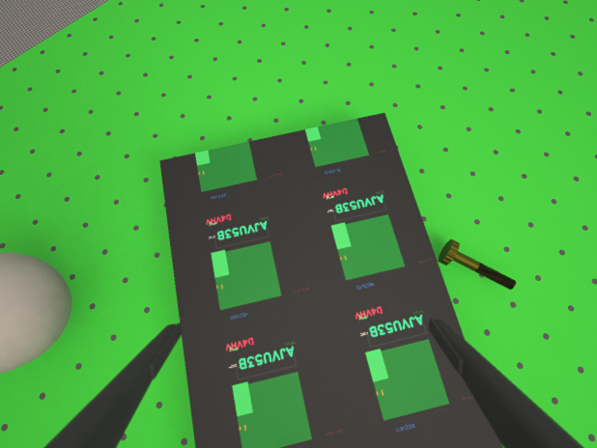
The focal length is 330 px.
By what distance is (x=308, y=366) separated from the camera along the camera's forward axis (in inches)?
7.87

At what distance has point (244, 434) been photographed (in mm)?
191

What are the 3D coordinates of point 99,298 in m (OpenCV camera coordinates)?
(-0.148, 0.056, 0.247)

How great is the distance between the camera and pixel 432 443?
0.616ft

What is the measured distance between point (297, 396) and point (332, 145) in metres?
0.167

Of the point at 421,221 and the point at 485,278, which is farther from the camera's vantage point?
the point at 485,278

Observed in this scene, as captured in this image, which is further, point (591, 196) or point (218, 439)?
point (591, 196)

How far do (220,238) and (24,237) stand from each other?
0.552 ft

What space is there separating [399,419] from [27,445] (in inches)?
9.59

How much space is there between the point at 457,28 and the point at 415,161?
0.147 m

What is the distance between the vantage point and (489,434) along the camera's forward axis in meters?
0.189

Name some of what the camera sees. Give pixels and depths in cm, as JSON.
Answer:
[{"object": "bolt", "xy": [472, 265], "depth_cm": 23.6}, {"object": "ball", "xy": [24, 309], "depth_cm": 19.0}, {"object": "book", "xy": [313, 300], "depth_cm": 21.0}]

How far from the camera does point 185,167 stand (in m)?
0.237

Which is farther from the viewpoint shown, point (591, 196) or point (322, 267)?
point (591, 196)

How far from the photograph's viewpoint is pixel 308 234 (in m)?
0.222

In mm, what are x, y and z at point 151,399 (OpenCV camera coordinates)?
(-101, 120, 228)

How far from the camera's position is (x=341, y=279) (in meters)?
0.214

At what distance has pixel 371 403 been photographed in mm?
194
